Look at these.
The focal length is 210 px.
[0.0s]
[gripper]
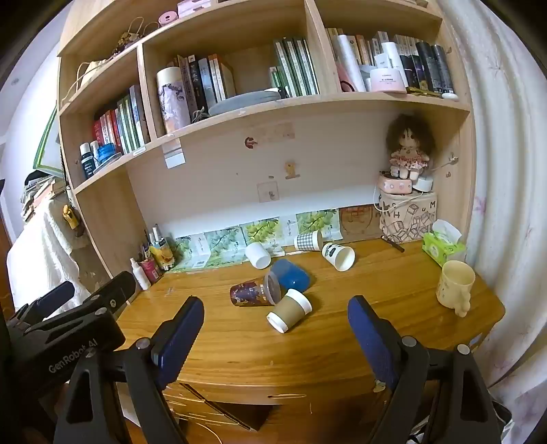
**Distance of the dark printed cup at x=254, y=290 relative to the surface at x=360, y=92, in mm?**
491 millimetres.

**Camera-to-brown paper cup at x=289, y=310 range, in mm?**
423 millimetres.

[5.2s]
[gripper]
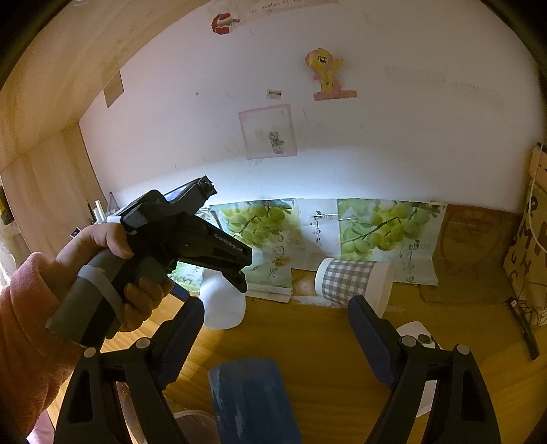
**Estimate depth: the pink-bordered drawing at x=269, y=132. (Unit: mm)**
245 millimetres.

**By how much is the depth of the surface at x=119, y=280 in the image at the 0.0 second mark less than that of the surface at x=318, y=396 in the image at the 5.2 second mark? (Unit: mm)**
52 millimetres.

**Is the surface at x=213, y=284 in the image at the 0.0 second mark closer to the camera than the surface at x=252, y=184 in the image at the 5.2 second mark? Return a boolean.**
False

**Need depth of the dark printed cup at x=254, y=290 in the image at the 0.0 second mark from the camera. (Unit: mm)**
485 millimetres.

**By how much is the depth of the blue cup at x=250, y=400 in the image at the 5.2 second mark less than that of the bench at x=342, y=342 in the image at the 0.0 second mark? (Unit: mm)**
246 millimetres.

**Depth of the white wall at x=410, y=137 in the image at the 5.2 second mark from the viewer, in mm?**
187 millimetres.

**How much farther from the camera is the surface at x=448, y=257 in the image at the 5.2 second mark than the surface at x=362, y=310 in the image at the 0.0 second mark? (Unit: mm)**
147 millimetres.

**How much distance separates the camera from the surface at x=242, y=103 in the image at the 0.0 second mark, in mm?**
365 millimetres.

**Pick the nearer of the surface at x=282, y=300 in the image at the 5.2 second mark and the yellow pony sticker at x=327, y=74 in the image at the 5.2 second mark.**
The yellow pony sticker at x=327, y=74 in the image at the 5.2 second mark.

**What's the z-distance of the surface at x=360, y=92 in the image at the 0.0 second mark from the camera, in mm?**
308 millimetres.

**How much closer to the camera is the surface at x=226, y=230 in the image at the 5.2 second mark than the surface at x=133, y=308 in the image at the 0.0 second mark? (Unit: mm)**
217 millimetres.

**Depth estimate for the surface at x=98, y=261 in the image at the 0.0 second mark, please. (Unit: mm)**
546 millimetres.

